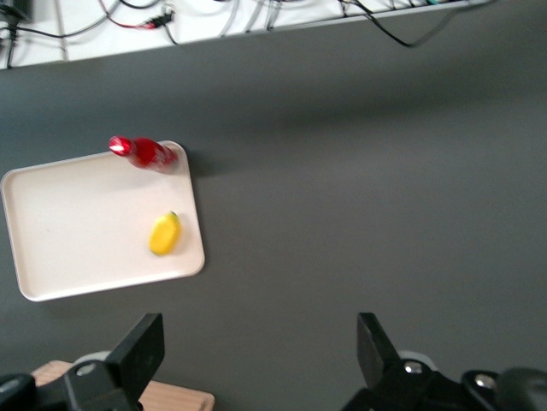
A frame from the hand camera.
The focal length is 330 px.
Q1. In the real world, how wide is the tray at pixel (82,214)?
(A) 459 millimetres (B) 271 millimetres
A1. B

Q2. Along its longest axis, how long is the tray at pixel (82,214)?
(A) 1115 millimetres (B) 652 millimetres (C) 381 millimetres (D) 223 millimetres
A2. C

Q3. Next, the distance between the tray at pixel (82,214) and the bottle at pixel (147,154).
(A) 255 millimetres (B) 552 millimetres (C) 813 millimetres (D) 375 millimetres
A3. A

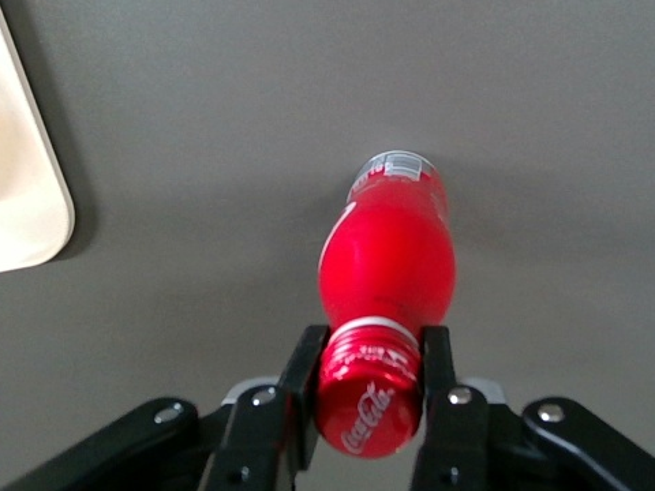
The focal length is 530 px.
Q4. In the real world, how wide is the cap at pixel (370,400)?
(A) 7 millimetres (B) 12 millimetres (C) 23 millimetres (D) 4 millimetres
A4. C

Q5. Next, the distance between the bottle at pixel (388,263) and the cap at pixel (370,400).
(A) 95 millimetres (B) 25 millimetres (C) 188 millimetres (D) 48 millimetres
A5. D

